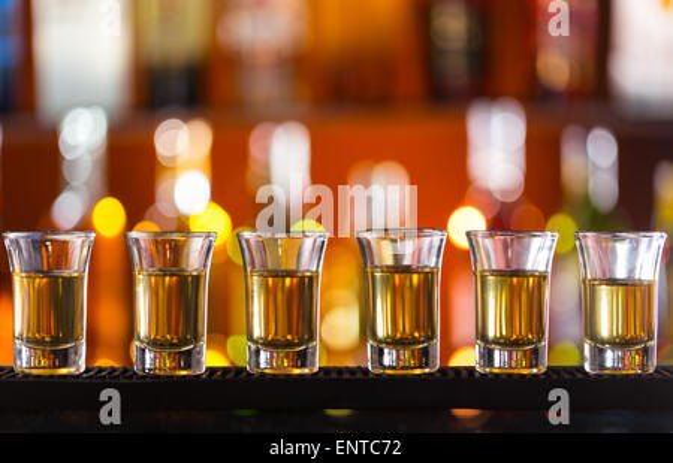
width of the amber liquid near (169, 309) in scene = 3.5 centimetres
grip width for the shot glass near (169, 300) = 3.7 centimetres
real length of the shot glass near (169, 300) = 7.1 centimetres
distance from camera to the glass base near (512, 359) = 73.5 centimetres
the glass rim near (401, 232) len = 4.5 centimetres
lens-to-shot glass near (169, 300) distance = 73.2 centimetres
